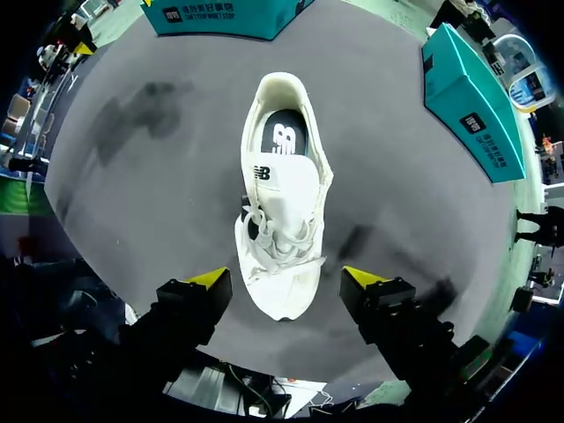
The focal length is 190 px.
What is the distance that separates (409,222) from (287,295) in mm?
232

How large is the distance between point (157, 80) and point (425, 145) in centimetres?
56.1

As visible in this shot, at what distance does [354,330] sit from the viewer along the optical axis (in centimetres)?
25.1

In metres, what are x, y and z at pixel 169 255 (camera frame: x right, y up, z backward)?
(-0.182, -0.082, -0.244)

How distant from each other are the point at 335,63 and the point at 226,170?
0.943 ft

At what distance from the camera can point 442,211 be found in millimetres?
273

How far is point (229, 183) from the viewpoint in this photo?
25.6 cm

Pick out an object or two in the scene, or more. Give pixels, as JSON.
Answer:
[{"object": "tongue", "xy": [282, 176]}, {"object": "dark insole", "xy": [284, 134]}]

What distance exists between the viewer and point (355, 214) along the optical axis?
26.3 cm

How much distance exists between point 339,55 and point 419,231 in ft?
1.216

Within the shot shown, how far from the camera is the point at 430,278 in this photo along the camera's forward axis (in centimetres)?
26.4

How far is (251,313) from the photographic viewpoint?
24.6 centimetres

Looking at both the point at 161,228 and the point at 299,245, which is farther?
the point at 161,228

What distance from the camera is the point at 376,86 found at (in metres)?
0.279

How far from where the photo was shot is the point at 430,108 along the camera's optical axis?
27.9 cm

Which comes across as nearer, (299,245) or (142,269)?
(299,245)

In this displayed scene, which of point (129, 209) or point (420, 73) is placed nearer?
point (129, 209)

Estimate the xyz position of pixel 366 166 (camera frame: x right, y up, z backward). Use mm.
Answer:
(124, 57, -268)
